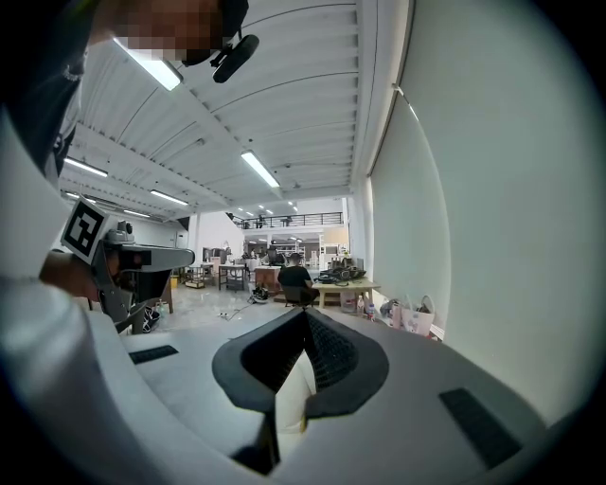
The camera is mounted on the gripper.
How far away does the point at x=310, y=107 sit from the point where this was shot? 1411 mm
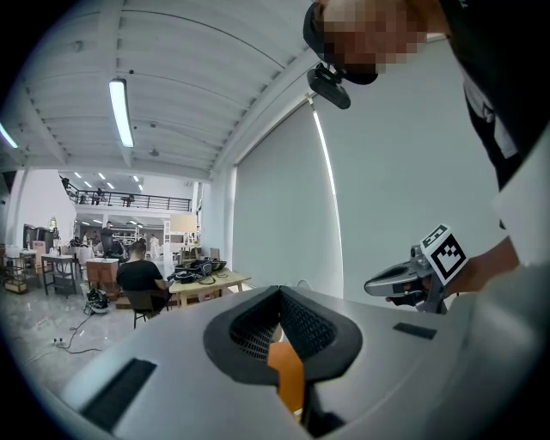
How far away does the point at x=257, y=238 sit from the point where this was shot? 1609 mm
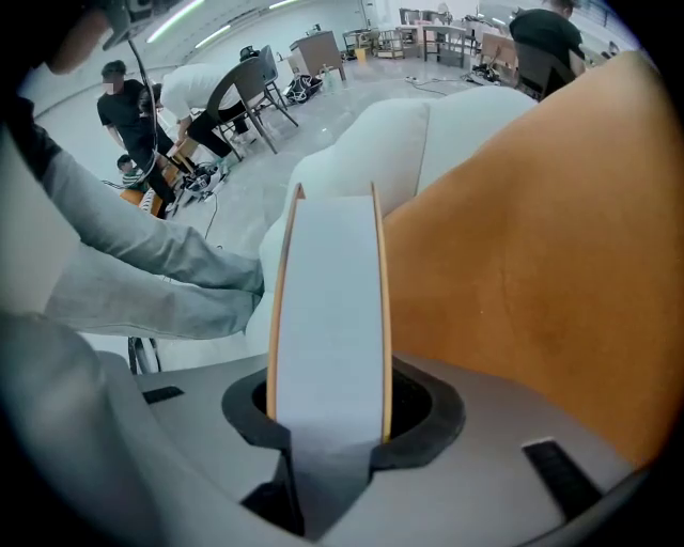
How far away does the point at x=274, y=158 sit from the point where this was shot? 1017 mm
